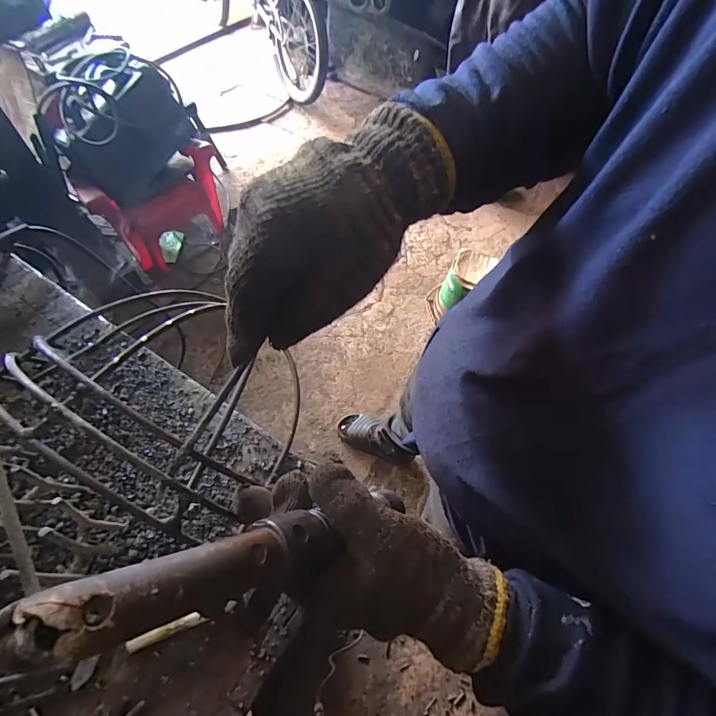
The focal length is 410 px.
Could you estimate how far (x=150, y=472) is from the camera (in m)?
0.347

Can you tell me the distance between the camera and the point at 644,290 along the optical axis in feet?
0.587

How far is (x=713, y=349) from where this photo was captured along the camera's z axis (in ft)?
0.536

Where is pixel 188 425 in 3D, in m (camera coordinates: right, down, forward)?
(-0.150, 0.060, 0.367)

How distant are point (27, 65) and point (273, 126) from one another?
0.995 m

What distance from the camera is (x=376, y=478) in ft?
4.058

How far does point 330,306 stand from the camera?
0.244 meters

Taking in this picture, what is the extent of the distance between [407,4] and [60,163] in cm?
151.0

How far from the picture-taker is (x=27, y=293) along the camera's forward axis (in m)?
0.434

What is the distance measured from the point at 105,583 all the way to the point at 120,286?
1.576 meters

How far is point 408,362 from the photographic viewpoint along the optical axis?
56.70 inches

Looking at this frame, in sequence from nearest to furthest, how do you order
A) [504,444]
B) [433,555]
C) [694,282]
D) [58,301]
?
[694,282] < [433,555] < [504,444] < [58,301]

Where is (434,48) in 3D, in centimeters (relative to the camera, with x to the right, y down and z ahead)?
(34.0, -137.6, 184.1)

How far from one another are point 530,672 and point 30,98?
1.749 meters

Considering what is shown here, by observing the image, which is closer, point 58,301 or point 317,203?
point 317,203

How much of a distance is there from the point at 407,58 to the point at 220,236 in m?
1.269

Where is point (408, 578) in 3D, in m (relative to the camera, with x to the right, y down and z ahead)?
(0.028, 0.124, 0.233)

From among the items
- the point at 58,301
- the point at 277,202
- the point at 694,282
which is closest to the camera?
the point at 694,282

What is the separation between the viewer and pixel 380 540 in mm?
230

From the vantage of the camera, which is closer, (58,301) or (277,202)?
(277,202)

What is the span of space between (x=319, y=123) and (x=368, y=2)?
523 mm

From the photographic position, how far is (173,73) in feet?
6.971

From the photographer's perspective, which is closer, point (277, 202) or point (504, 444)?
point (277, 202)
